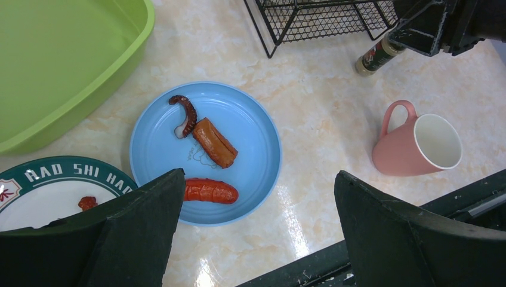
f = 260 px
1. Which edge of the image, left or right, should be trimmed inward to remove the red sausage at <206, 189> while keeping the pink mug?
Left.
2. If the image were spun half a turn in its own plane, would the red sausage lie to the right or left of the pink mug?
Right.
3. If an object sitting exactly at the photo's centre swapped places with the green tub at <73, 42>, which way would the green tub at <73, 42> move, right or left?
Right.
